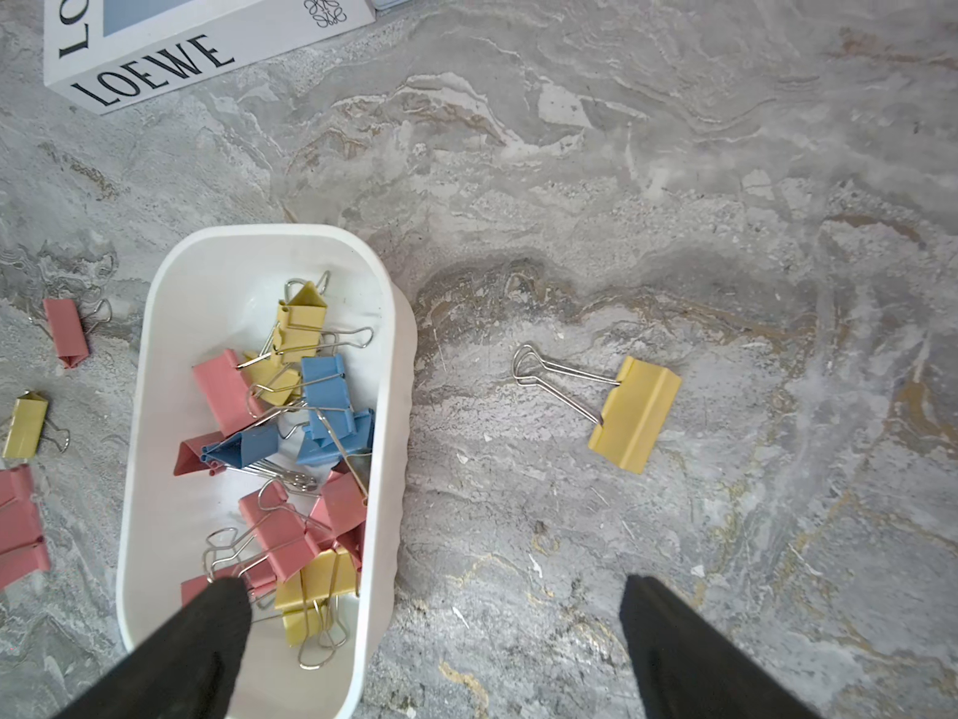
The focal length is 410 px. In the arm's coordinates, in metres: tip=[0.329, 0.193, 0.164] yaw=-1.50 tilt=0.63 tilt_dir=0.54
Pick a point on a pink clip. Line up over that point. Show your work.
Pink clip: pixel (223, 382)
Going straight down, the gripper lands at: (524, 481)
Gap right in the image: about -0.184 m
Gap up in the image: about 0.054 m
Image right, in the arm's axes = (cos(yaw), sin(yaw)) = (cos(-1.50), sin(-1.50)) = (0.071, -0.997)
Image up, in the arm's axes = (-sin(yaw), cos(yaw)) = (0.997, 0.071)
Move = gap right * image right + gap up * image up = -0.184 * (0.071, -0.997) + 0.054 * (0.997, 0.071) = (0.041, 0.187) m
New position = tip + move = (0.329, 0.193) + (0.041, 0.187) = (0.370, 0.380) m
Length of the move = sqrt(0.041^2 + 0.187^2) = 0.191 m
Lined up before the move (within 0.02 m)? 0.191 >= 0.02, so no
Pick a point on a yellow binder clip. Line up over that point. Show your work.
Yellow binder clip: pixel (640, 400)
Going straight down, the gripper lands at: (524, 481)
Gap right in the image: about 0.061 m
Gap up in the image: about 0.044 m
Image right, in the arm's axes = (cos(yaw), sin(yaw)) = (cos(-1.50), sin(-1.50)) = (0.071, -0.997)
Image up, in the arm's axes = (-sin(yaw), cos(yaw)) = (0.997, 0.071)
Move = gap right * image right + gap up * image up = 0.061 * (0.071, -0.997) + 0.044 * (0.997, 0.071) = (0.048, -0.058) m
New position = tip + move = (0.329, 0.193) + (0.048, -0.058) = (0.377, 0.135) m
Length of the move = sqrt(0.048^2 + (-0.058)^2) = 0.075 m
Lined up before the move (within 0.02 m)? 0.075 >= 0.02, so no
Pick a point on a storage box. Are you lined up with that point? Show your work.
Storage box: pixel (124, 50)
Going straight down, the gripper lands at: (524, 481)
Gap right in the image: about -0.279 m
Gap up in the image: about 0.283 m
Image right, in the arm's axes = (cos(yaw), sin(yaw)) = (cos(-1.50), sin(-1.50)) = (0.071, -0.997)
Image up, in the arm's axes = (-sin(yaw), cos(yaw)) = (0.997, 0.071)
Move = gap right * image right + gap up * image up = -0.279 * (0.071, -0.997) + 0.283 * (0.997, 0.071) = (0.262, 0.298) m
New position = tip + move = (0.329, 0.193) + (0.262, 0.298) = (0.591, 0.491) m
Length of the move = sqrt(0.262^2 + 0.298^2) = 0.397 m
Lined up (within 0.02 m)? 0.397 >= 0.02, so no
